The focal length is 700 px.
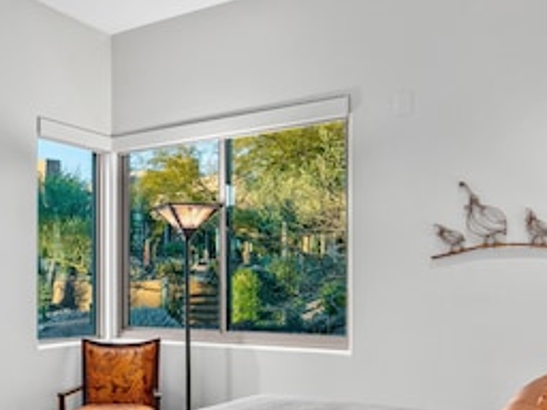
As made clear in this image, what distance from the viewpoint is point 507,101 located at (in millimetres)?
3720

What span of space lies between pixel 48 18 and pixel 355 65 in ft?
6.16

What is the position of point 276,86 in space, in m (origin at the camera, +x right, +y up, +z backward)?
(-0.01, 0.68, -4.28)

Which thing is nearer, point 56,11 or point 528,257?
point 528,257

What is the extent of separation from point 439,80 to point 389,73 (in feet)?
0.85

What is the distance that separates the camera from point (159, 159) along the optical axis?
4.75 metres

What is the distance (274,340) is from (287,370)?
0.83ft

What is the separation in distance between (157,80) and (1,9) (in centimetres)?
110

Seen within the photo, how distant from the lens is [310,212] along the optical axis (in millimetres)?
4260

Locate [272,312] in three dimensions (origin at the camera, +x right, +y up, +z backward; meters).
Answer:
(-0.02, -0.67, -4.32)

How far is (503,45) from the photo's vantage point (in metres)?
3.76

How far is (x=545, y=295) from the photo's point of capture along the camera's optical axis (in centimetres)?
355

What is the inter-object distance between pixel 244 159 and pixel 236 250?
578 millimetres

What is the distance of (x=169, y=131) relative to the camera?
15.0 feet

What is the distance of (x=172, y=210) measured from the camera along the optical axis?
13.7 ft

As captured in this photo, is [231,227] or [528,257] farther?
[231,227]

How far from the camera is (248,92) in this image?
172 inches

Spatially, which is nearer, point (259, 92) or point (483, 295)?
point (483, 295)

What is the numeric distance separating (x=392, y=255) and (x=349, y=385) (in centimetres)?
74

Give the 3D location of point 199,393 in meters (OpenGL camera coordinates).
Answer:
(-0.47, -1.20, -4.32)

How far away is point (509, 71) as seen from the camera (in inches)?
147
